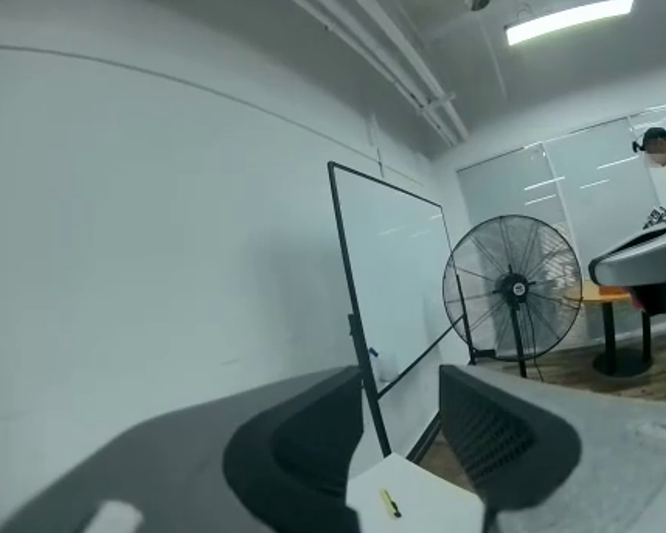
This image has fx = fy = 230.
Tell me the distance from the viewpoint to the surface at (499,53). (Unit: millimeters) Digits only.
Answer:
1591
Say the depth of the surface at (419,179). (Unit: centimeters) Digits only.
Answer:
214.6
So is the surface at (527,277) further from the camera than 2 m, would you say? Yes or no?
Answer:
No
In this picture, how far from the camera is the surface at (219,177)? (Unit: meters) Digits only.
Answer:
0.860
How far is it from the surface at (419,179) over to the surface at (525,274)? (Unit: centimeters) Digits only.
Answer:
155.6
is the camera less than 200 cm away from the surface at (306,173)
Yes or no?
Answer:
Yes
